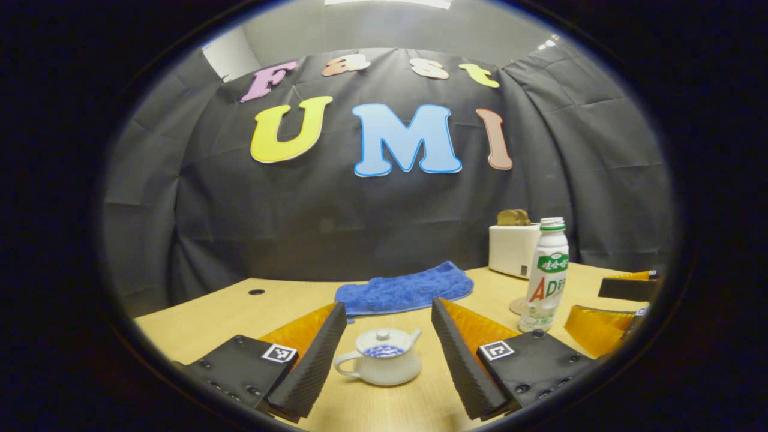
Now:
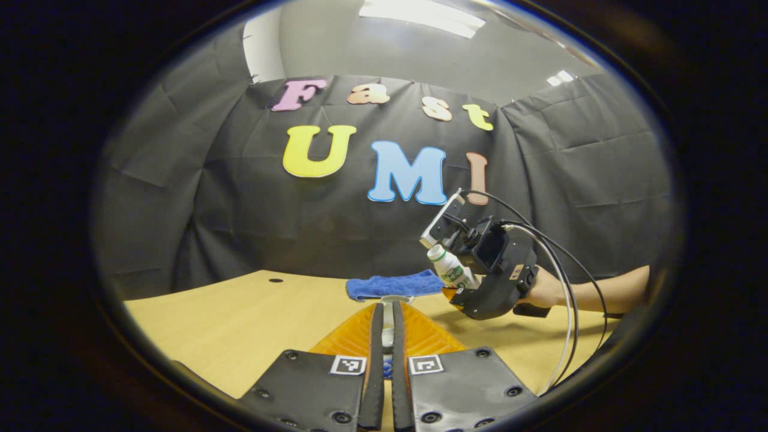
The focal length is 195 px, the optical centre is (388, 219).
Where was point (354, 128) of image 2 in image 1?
[330, 98]
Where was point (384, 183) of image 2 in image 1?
[374, 152]
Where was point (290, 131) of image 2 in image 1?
[258, 116]
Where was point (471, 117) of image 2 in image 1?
[472, 75]
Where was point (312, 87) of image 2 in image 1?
[281, 71]
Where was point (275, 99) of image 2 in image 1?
[244, 91]
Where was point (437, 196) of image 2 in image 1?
[449, 161]
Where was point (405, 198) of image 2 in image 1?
[406, 168]
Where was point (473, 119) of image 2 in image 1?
[474, 77]
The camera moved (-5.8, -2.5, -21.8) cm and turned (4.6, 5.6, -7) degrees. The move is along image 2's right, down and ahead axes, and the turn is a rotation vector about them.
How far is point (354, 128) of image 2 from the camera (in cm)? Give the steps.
In image 1: (330, 98)
Lens distortion: too large to triangulate
Depth ≈ 84.9 cm
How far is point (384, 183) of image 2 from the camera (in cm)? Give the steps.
In image 1: (374, 152)
Lens distortion: too large to triangulate
Depth ≈ 83.2 cm
